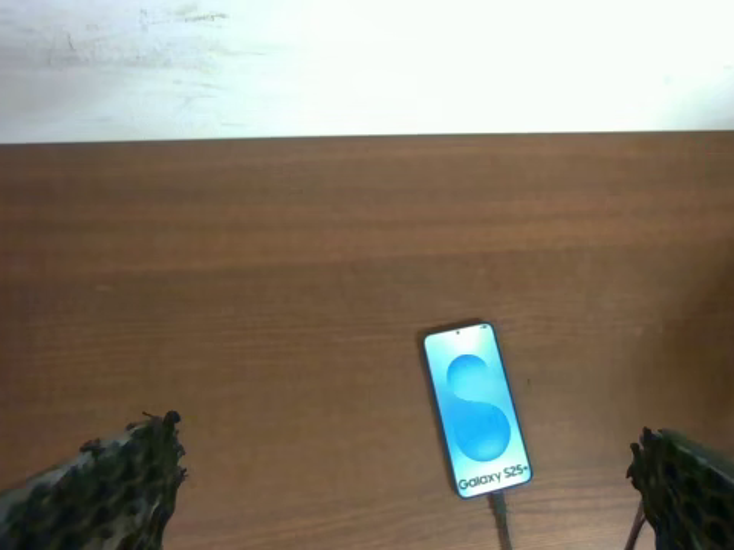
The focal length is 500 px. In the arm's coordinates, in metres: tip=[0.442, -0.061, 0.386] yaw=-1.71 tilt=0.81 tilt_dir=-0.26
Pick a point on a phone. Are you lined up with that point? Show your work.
Phone: pixel (473, 397)
Going straight down, the gripper lands at: (362, 451)
Offset right in the picture ≈ 0.105 m
Offset up in the picture ≈ 0.051 m
Picture right, in the arm's axes = (cos(yaw), sin(yaw)) = (cos(-1.71), sin(-1.71)) = (-0.139, -0.990)
Picture up, in the arm's axes = (-sin(yaw), cos(yaw)) = (0.990, -0.139)
Move = offset right × picture right + offset up × picture up = 0.105 × (-0.139, -0.990) + 0.051 × (0.990, -0.139) = (0.036, -0.111) m
New position = tip + move = (0.442, -0.061) + (0.036, -0.111) = (0.478, -0.172) m
Distance to move = √(0.036² + (-0.111)²) = 0.117 m
Lined up (within 0.02 m)? 0.117 ≥ 0.02, so no
